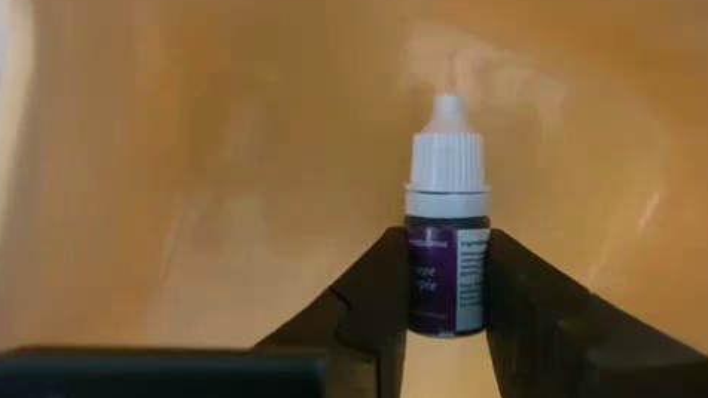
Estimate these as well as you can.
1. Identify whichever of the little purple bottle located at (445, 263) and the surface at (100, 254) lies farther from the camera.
surface at (100, 254)
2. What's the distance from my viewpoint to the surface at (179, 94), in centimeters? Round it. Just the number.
11
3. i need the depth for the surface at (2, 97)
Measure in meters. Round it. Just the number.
0.11
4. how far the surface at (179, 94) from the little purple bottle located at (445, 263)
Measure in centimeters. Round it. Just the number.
7
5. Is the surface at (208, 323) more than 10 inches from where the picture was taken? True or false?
False.
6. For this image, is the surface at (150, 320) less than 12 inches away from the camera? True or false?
True.
